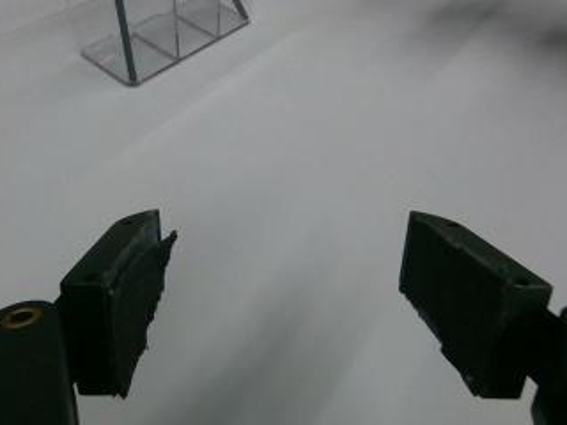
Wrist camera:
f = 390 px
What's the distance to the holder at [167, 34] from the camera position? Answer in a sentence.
The estimated depth of the holder at [167, 34] from the camera is 24.8 cm.
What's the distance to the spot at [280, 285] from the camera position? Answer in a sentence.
The estimated depth of the spot at [280, 285] from the camera is 18.4 cm.
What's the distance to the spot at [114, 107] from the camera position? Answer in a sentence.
The estimated depth of the spot at [114, 107] from the camera is 23.5 cm.
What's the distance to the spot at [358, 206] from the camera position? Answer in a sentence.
The estimated depth of the spot at [358, 206] from the camera is 22.0 cm.
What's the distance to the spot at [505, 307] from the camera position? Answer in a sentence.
The estimated depth of the spot at [505, 307] from the camera is 7.3 cm.
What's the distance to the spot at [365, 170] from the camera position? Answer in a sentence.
The estimated depth of the spot at [365, 170] from the camera is 23.7 cm.
